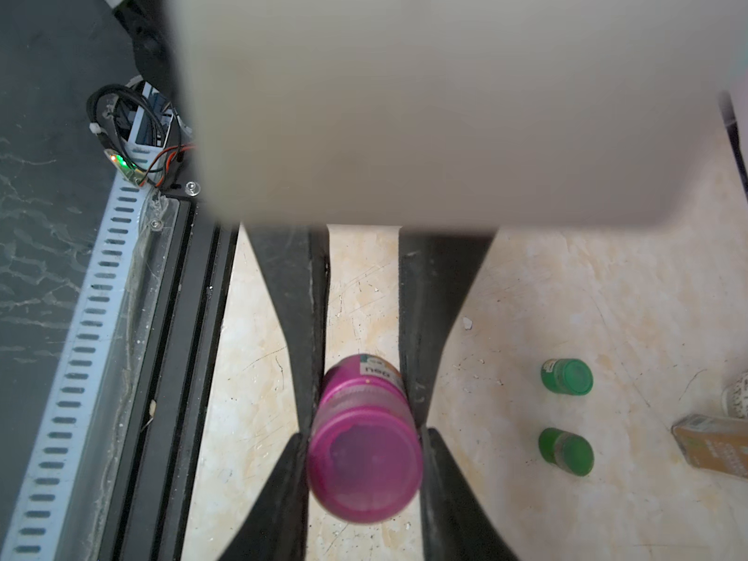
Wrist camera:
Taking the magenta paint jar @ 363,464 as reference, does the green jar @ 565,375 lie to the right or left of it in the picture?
right
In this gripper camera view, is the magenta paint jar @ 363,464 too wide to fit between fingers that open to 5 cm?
no
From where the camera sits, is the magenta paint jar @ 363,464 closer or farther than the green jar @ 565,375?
closer
